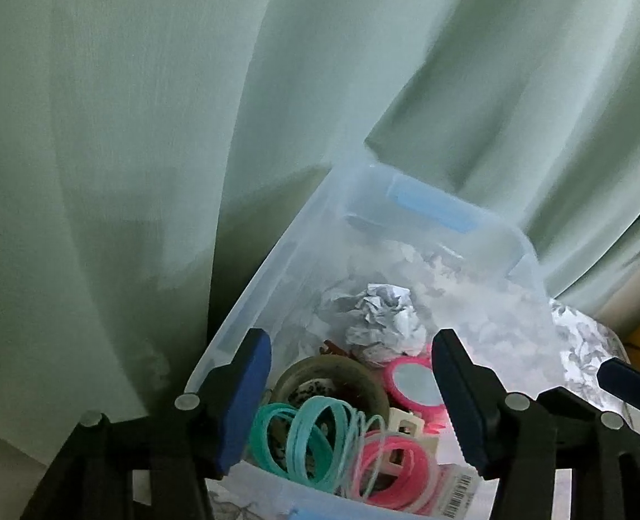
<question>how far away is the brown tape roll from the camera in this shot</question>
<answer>Depth: 258 millimeters.</answer>
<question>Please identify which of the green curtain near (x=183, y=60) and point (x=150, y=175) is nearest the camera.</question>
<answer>Looks like the green curtain near (x=183, y=60).</answer>
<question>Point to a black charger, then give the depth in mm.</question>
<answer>I don't see the black charger anywhere in the frame.</answer>
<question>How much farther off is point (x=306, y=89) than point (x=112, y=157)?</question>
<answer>Roughly 158 millimeters.</answer>
